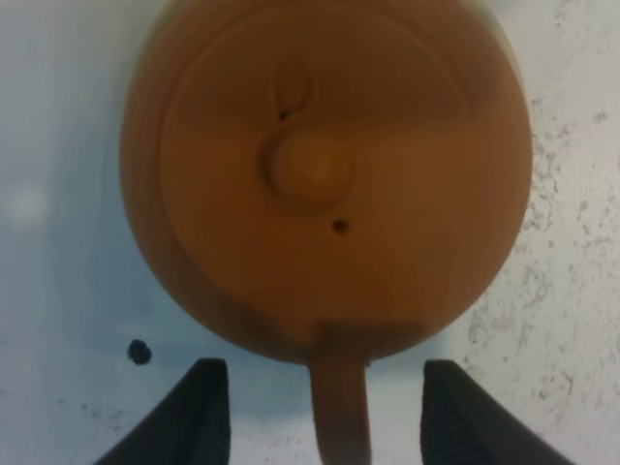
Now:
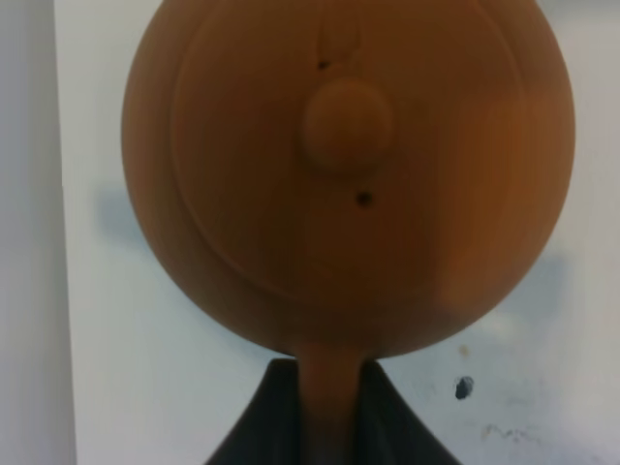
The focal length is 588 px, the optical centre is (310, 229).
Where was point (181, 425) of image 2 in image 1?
out of view
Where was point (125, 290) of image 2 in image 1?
out of view
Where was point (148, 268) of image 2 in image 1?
out of view
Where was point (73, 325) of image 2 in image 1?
out of view
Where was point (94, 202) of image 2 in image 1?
out of view
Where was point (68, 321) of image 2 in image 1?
out of view
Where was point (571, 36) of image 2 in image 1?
out of view
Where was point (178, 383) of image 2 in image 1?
out of view
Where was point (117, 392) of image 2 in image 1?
out of view
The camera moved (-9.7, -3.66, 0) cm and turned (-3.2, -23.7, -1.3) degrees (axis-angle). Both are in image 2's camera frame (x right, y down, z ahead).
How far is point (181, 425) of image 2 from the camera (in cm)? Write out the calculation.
In image 1: out of view, so can't triangulate
Depth by eye ≈ 28.7 cm
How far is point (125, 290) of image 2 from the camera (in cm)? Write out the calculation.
In image 1: out of view, so can't triangulate
Depth by eye ≈ 28.7 cm
